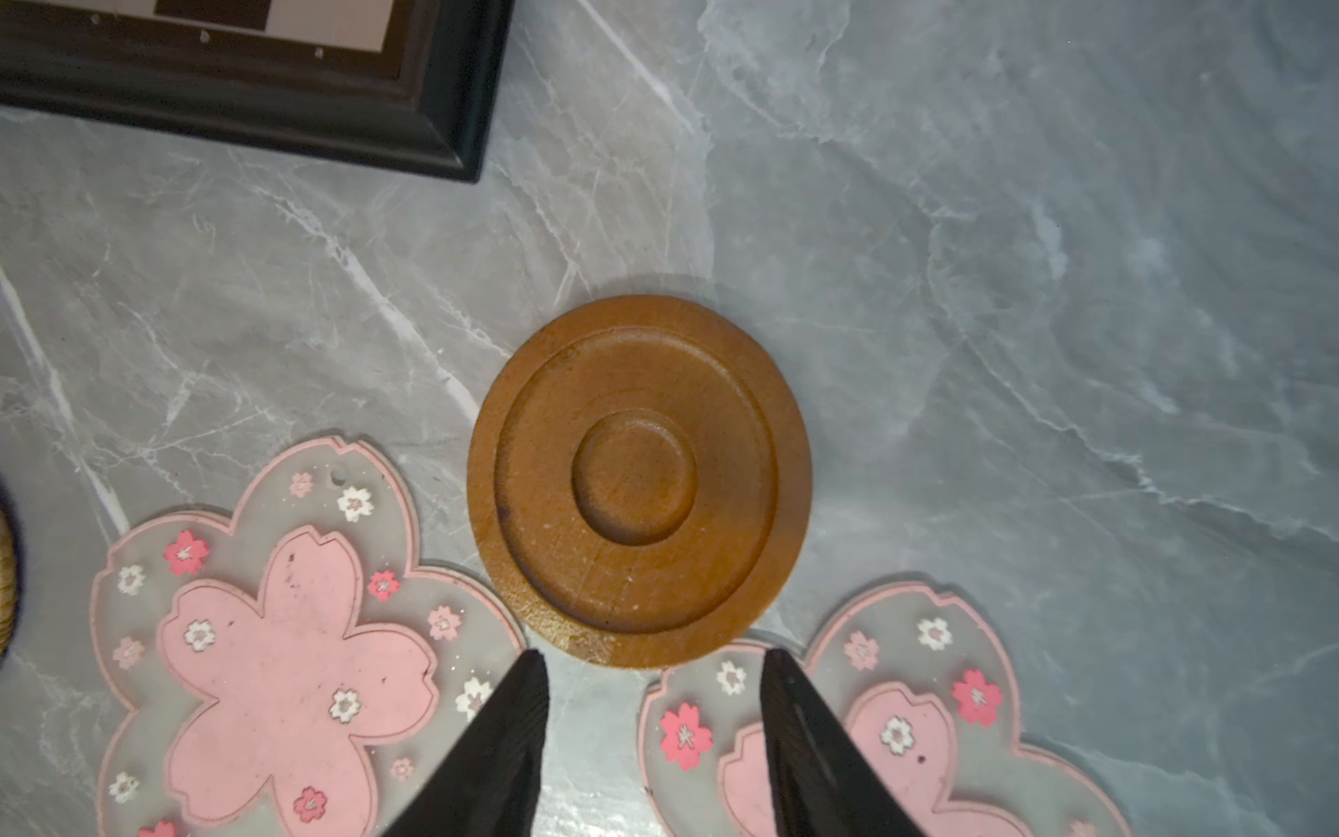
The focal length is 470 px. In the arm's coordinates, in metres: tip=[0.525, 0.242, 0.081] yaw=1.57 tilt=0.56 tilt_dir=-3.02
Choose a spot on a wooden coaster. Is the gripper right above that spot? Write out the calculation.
Wooden coaster: pixel (644, 480)
Where the gripper would land: (662, 590)
Error right in the image ~ -0.006 m
Error up in the image ~ 0.032 m
Image right, in the arm's axes = (cos(yaw), sin(yaw)) = (cos(1.57), sin(1.57)) = (0.001, 1.000)
Image up, in the arm's axes = (-sin(yaw), cos(yaw)) = (-1.000, 0.001)
Move = error right * image right + error up * image up = -0.006 * (0.001, 1.000) + 0.032 * (-1.000, 0.001) = (-0.032, -0.006) m
New position = tip + move = (0.525, 0.242) + (-0.032, -0.006) = (0.493, 0.236) m
Distance to move = sqrt((-0.032)**2 + (-0.006)**2) = 0.033 m
Lined up (within 0.02 m)? 0.033 >= 0.02, so no
